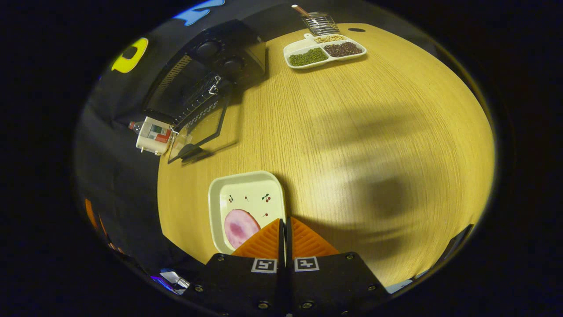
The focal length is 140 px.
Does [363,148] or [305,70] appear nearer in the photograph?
[363,148]

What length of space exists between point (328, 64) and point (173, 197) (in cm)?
55.6

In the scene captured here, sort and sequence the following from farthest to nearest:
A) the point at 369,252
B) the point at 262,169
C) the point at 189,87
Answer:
1. the point at 189,87
2. the point at 262,169
3. the point at 369,252

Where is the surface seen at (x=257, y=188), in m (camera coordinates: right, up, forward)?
(-0.033, -0.039, 0.175)

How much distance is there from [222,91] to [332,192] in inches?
10.38

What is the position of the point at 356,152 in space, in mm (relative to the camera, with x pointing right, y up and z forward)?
(76, 11, 132)

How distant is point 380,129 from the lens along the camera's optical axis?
121mm

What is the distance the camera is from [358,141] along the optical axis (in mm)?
133

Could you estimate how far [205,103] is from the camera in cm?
23.2

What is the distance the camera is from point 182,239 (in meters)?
0.276

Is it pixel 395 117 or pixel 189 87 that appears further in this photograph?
pixel 189 87

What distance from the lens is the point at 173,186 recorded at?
345 mm

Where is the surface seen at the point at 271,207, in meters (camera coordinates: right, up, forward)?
(-0.014, -0.062, 0.159)

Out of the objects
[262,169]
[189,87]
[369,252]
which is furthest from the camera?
[189,87]

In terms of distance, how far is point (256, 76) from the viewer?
218mm

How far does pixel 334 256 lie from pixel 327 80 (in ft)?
0.748

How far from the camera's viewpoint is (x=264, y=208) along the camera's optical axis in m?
0.163

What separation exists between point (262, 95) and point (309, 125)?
12.3cm

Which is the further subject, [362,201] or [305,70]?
[305,70]

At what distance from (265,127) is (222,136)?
104 mm

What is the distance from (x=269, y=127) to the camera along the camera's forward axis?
19.6 centimetres

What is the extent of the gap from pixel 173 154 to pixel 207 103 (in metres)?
0.182

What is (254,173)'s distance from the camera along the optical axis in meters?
0.166
